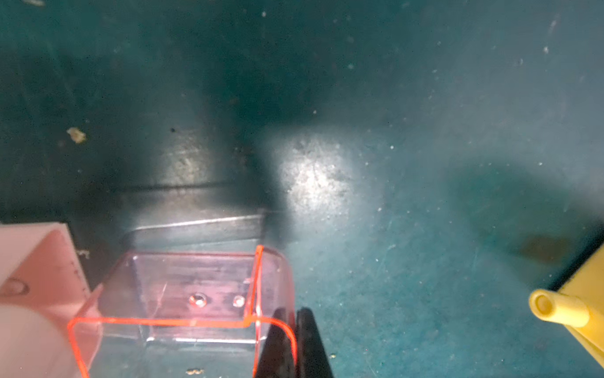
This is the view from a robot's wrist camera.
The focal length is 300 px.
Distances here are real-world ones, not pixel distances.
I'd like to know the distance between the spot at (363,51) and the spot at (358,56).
2 millimetres.

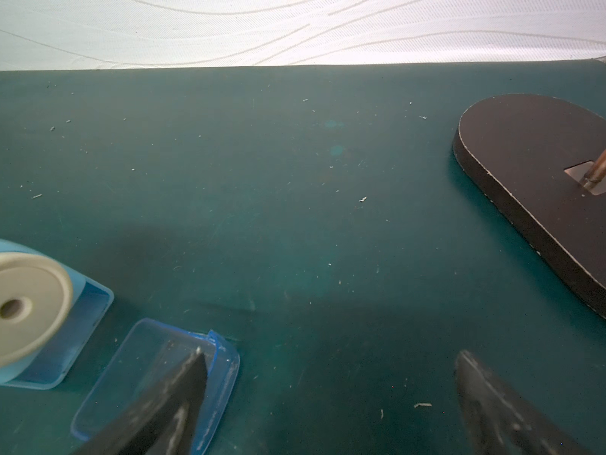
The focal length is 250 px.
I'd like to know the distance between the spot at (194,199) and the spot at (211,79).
242 millimetres.

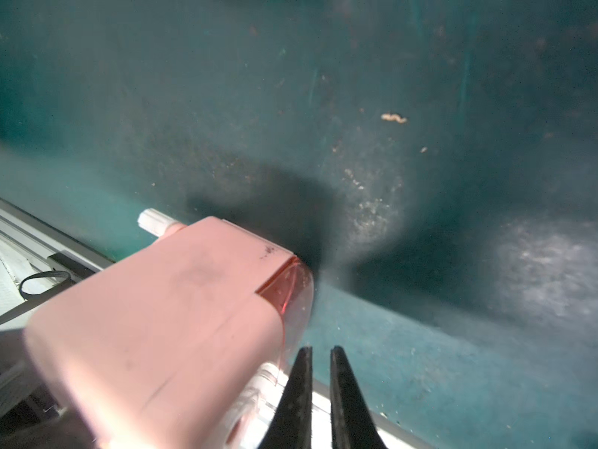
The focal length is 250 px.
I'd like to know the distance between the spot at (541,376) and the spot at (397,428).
78 millimetres.

